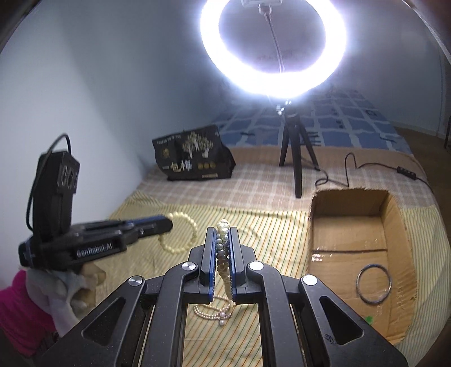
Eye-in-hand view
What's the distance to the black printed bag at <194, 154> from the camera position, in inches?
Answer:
18.9 inches.
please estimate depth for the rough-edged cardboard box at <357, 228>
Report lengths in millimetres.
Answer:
239 millimetres.
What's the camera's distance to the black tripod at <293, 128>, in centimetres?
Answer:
31.9 centimetres.
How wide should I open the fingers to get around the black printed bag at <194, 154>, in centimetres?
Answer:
14.5 centimetres.
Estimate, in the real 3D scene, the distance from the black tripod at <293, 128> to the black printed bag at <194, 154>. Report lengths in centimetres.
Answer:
27.6 centimetres.
